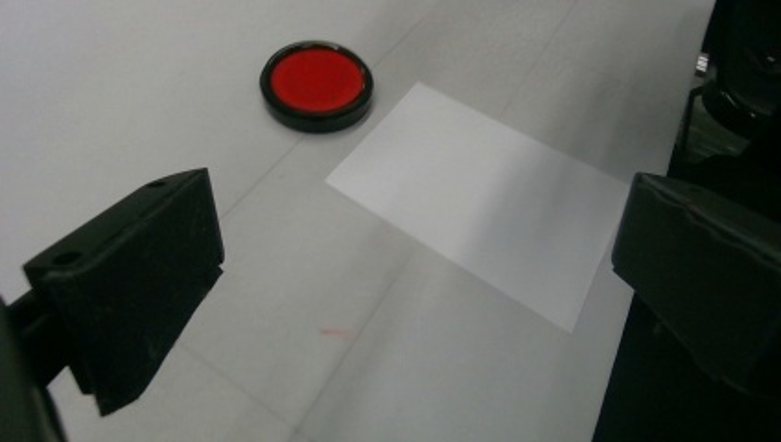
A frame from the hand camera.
Prompt: What's the distance from my viewpoint to the paper at (x=503, y=203)? In millimeters, please. Digits only.
Response: 227

Prompt: longest dimension the paper at (x=503, y=203)
In millimeters, please. Digits only.
Response: 149

